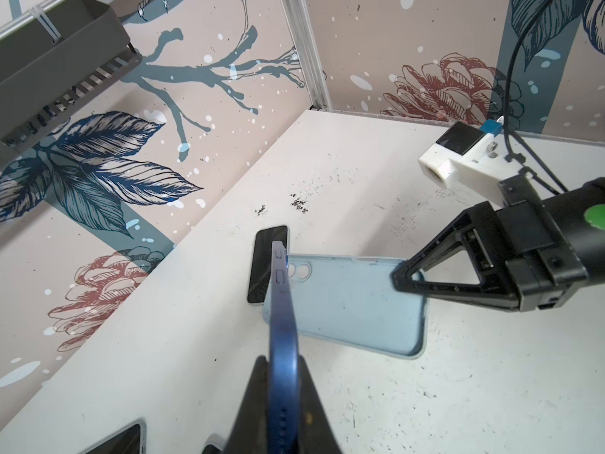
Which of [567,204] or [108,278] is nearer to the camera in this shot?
[567,204]

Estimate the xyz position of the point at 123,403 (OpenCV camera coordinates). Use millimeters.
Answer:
(-304, 279, 408)

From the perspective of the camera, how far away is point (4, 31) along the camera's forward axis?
0.289m

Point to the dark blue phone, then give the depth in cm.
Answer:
(282, 314), 8.4 cm

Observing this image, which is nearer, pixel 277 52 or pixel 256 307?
pixel 256 307

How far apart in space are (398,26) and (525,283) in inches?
20.95

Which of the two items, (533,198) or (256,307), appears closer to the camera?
(533,198)

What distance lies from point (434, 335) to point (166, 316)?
1.503 feet

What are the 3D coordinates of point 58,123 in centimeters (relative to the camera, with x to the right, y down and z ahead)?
(-30.7, -12.2, 28.8)

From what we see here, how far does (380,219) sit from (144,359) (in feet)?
1.598

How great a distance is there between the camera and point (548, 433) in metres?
0.267

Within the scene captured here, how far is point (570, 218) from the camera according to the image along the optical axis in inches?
6.71

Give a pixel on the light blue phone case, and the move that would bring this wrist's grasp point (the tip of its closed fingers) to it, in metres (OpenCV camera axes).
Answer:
(349, 303), offset (0.053, 0.019, 0.156)

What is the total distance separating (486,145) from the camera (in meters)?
0.221

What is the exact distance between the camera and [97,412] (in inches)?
16.25

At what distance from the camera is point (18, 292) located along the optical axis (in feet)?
1.383

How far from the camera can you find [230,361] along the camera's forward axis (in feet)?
1.295

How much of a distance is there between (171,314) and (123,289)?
0.172 meters

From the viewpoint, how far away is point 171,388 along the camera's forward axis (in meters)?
0.399
